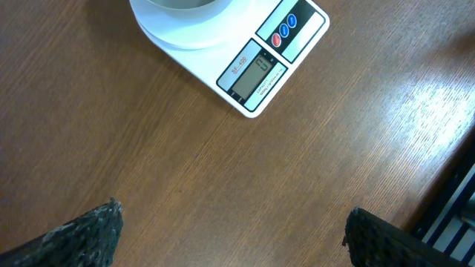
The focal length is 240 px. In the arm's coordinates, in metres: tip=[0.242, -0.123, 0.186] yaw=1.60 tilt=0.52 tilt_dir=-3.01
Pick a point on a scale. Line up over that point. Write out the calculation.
Scale: pixel (252, 59)
Going straight down, the gripper lands at: (246, 172)
Error right in the picture ≈ 0.007 m
Error up in the picture ≈ 0.131 m
Picture right, in the arm's axes = (cos(yaw), sin(yaw)) = (cos(1.60), sin(1.60)) = (-0.029, 1.000)
Picture up, in the arm's axes = (-sin(yaw), cos(yaw)) = (-1.000, -0.029)
Move = error right · picture right + error up · picture up = 0.007 · (-0.029, 1.000) + 0.131 · (-1.000, -0.029) = (-0.131, 0.003) m
Target = tip + move = (0.242, -0.123) + (-0.131, 0.003) = (0.111, -0.120) m
Distance to move = √((-0.131)² + 0.003²) = 0.131 m
Lined up already (within 0.02 m)? 0.131 ≥ 0.02, so no
